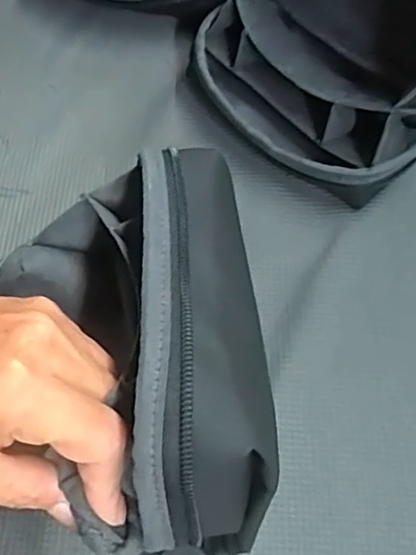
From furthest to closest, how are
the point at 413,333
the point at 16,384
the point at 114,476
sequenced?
1. the point at 413,333
2. the point at 114,476
3. the point at 16,384

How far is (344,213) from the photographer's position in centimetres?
36.9

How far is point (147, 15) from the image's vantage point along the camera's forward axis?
1.430ft

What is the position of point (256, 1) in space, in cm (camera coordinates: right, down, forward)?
(3.2, -18.5, 37.2)

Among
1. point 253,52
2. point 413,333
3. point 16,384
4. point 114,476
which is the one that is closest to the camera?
point 16,384

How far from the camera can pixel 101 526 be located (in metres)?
0.217

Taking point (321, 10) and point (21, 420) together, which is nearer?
point (21, 420)

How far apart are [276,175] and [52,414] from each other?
24.8 centimetres

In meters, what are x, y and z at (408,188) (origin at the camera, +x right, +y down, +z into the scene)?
(0.131, -0.060, 0.386)

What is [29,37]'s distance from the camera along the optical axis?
0.456 m

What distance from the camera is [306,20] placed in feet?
1.252

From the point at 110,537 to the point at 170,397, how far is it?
0.069 meters

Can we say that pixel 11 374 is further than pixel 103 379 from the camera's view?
No

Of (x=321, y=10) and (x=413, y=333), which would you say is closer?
(x=321, y=10)

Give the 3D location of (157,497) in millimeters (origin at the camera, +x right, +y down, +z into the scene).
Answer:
(-17, 70, 192)

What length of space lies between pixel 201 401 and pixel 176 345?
20mm

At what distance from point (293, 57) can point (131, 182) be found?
155 millimetres

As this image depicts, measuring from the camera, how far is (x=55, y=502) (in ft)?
0.730

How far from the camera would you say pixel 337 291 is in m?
0.360

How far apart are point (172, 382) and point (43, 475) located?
69mm

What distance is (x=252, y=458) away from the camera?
0.187m

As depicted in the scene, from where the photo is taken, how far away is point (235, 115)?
360 millimetres

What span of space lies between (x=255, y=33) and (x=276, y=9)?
0.040 meters
